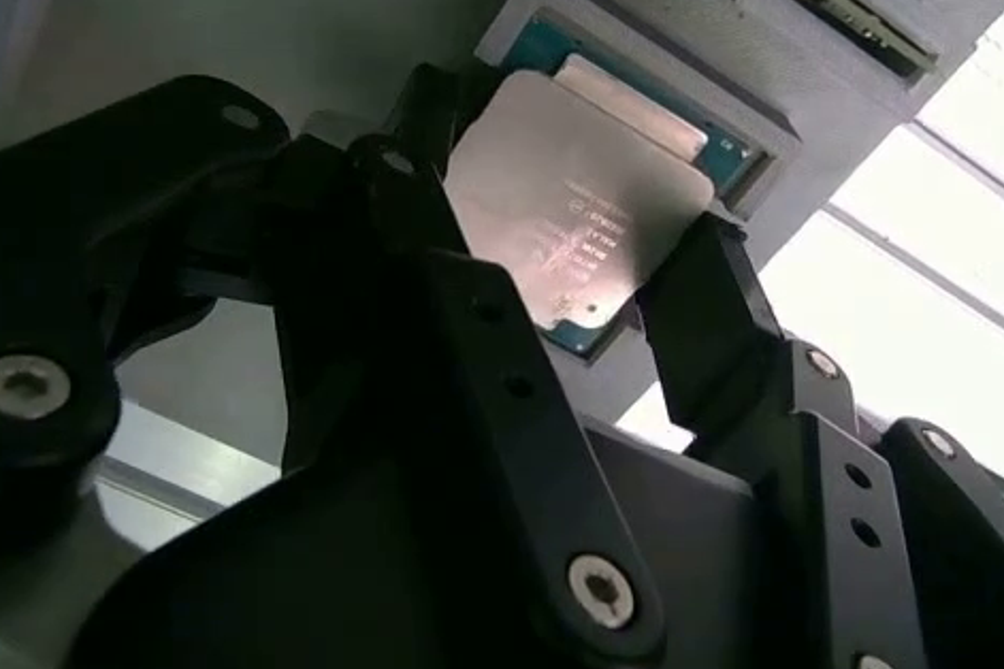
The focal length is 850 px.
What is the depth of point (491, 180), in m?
0.15
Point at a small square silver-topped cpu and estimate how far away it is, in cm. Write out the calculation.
Pixel: (563, 197)
Opposite edges: (474, 124), (651, 271)
Size in the image = √((651 - 474)² + (271 - 124)²) = 230 px
Physical size ≈ 4.3 cm
Depth = focal length × physical size / size in the image = 850 × 4.3 / 230 = 15.9 cm
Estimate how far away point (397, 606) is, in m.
0.06
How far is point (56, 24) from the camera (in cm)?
14.8
